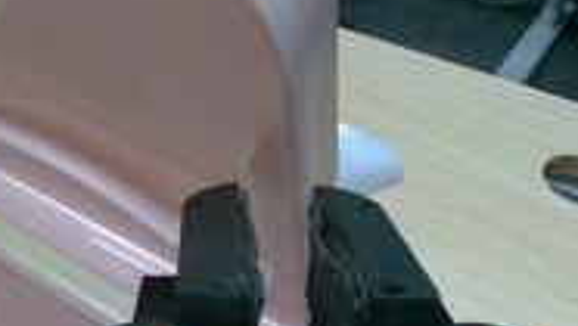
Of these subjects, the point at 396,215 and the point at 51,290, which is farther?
the point at 396,215

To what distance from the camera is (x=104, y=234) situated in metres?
0.226

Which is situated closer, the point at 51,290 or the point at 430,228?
the point at 51,290

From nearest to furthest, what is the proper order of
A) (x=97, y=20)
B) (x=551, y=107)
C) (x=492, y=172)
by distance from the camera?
1. (x=97, y=20)
2. (x=492, y=172)
3. (x=551, y=107)

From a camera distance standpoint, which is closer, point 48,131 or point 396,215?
point 48,131

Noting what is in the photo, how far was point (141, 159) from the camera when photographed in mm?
214

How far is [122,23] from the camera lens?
0.176 meters

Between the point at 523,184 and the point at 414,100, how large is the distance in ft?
0.344

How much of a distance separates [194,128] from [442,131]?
0.336 meters

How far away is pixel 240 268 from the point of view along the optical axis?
3.22 inches

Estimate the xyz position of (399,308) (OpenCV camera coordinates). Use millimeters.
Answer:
(12, 16, 75)

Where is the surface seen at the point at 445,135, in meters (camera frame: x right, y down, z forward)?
(0.109, -0.019, 0.495)

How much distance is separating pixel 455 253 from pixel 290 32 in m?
0.345

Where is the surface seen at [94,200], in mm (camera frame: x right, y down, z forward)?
(-67, 13, 227)

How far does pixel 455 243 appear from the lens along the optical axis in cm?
41.9

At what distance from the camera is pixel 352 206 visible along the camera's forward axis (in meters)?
0.102

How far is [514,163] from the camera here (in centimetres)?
47.6

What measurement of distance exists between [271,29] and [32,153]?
0.167 m

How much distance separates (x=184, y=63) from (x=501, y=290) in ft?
0.930

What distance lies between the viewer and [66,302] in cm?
21.7

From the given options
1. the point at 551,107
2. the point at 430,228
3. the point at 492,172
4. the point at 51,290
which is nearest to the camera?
the point at 51,290

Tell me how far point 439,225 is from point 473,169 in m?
0.061

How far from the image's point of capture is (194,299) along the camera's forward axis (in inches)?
2.96
